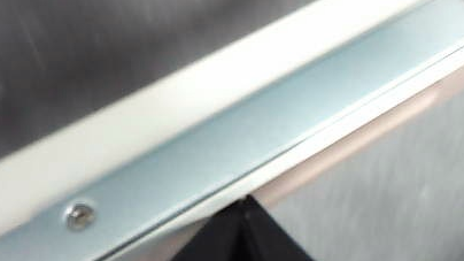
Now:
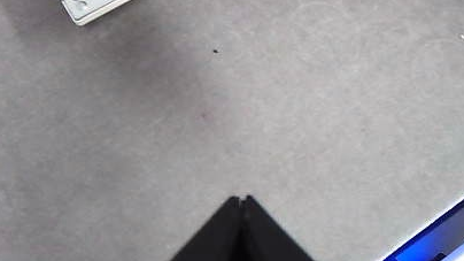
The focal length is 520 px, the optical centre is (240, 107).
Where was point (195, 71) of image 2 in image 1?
out of view
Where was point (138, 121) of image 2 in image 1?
out of view
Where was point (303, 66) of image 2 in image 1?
out of view
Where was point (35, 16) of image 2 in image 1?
out of view
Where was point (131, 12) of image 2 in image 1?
out of view
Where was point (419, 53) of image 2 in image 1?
out of view
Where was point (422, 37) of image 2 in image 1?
out of view
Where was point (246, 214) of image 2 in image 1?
on the gripper
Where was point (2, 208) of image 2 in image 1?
out of view
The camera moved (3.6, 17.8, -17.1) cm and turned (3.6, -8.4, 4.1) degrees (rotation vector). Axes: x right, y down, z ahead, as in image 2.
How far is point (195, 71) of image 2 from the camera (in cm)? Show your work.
Same point in image 1: out of view, so can't triangulate
Estimated depth ≈ 37.8 cm
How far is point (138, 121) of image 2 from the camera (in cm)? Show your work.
Same point in image 1: out of view, so can't triangulate
Estimated depth ≈ 36.7 cm
